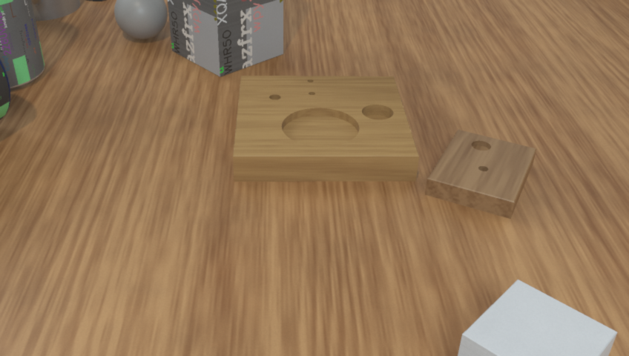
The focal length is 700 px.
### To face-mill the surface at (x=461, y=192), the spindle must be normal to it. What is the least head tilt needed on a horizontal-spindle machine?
About 1°

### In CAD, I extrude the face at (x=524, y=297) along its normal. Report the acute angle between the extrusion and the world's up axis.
About 0°

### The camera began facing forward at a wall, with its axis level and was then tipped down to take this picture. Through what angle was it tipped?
About 34°

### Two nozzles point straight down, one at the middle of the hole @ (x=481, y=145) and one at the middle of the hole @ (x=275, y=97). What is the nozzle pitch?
About 5.4 in

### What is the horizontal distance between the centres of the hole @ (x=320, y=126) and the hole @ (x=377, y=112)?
About 1.7 in

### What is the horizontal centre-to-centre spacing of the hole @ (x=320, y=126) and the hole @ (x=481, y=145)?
About 3.9 in

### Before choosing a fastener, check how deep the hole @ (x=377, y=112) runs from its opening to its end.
About 0.3 in

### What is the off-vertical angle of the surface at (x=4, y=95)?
About 11°

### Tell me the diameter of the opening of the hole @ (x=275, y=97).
About 0.3 in

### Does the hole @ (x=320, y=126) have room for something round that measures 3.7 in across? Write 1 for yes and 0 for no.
0

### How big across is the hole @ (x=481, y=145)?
About 0.5 in

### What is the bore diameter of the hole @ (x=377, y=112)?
About 0.8 in

